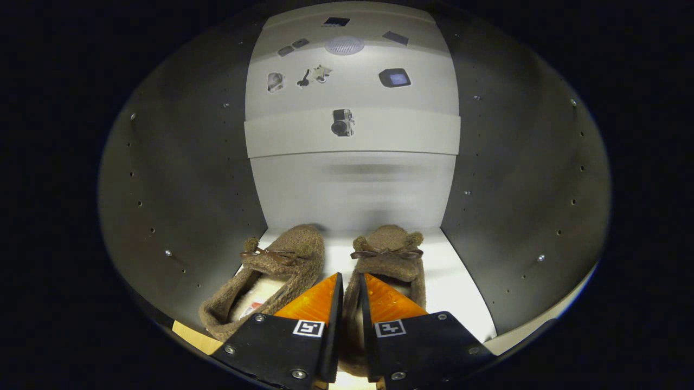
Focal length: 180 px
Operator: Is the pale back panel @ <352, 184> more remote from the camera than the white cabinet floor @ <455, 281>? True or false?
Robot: True
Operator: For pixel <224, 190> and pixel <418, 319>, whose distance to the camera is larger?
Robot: pixel <224, 190>
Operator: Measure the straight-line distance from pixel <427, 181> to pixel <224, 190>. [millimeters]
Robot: 311
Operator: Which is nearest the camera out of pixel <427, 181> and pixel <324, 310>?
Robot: pixel <324, 310>
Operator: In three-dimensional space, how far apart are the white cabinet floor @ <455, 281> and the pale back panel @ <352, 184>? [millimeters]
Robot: 227
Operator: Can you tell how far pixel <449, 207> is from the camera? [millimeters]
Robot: 281
